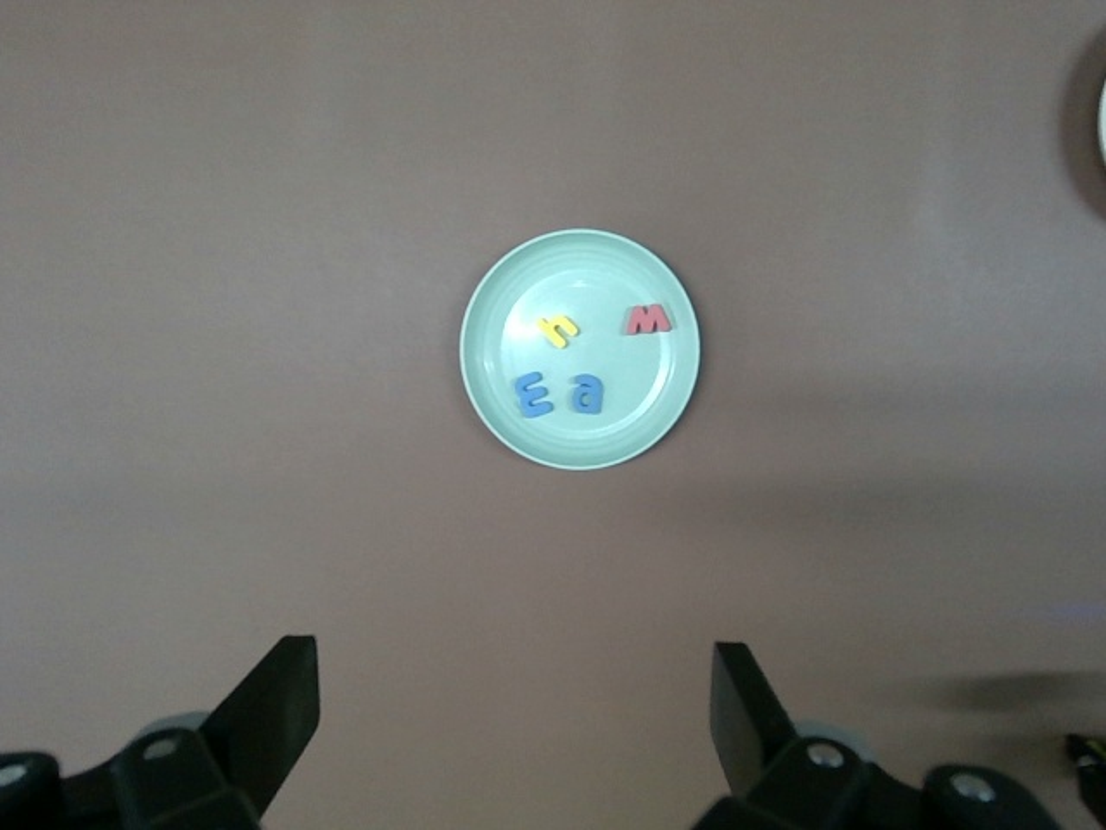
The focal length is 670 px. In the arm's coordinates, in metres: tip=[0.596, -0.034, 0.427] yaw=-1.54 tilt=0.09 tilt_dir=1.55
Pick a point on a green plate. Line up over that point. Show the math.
Green plate: pixel (597, 441)
Where the gripper would land: (591, 453)
Error right in the picture: about 0.005 m
Error up in the picture: about 0.010 m
Picture right, in the arm's axes = (cos(yaw), sin(yaw)) = (cos(-1.54), sin(-1.54)) = (0.031, -1.000)
Picture up, in the arm's axes = (-sin(yaw), cos(yaw)) = (1.000, 0.031)
Move = error right * picture right + error up * picture up = 0.005 * (0.031, -1.000) + 0.010 * (1.000, 0.031) = (0.010, -0.005) m
Goal = tip + move = (0.596, -0.034) + (0.010, -0.005) = (0.606, -0.039) m
Length of the move = sqrt(0.010^2 + (-0.005)^2) = 0.011 m
Already lined up (within 0.02 m)? 0.011 < 0.02, so yes
